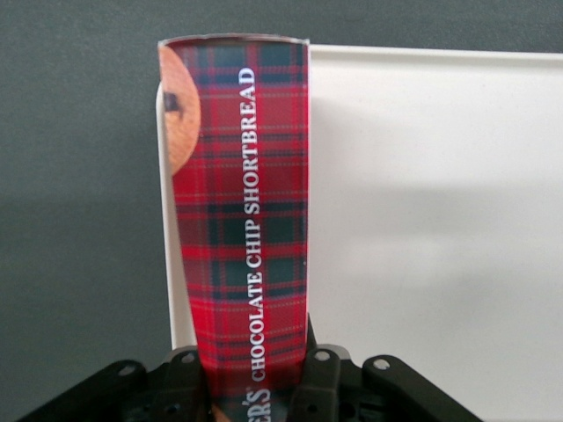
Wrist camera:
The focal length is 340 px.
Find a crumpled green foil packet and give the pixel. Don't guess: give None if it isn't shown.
None
Can you see the red cookie box?
Yep
